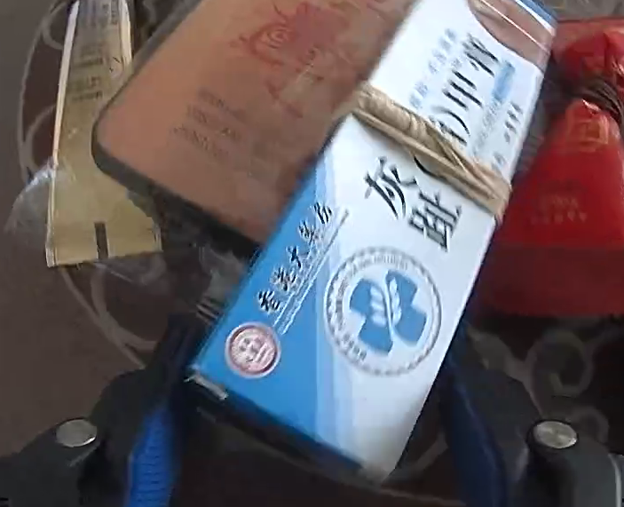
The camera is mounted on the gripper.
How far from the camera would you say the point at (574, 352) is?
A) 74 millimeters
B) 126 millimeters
B)
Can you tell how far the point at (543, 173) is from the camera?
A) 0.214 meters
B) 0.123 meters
B)
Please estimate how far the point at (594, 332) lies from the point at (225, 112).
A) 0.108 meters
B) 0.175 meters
A)
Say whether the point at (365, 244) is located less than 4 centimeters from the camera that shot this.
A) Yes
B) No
B)
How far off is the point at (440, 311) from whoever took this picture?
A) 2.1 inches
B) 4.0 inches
B)
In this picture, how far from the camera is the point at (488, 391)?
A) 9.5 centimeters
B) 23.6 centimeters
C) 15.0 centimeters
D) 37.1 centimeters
A)
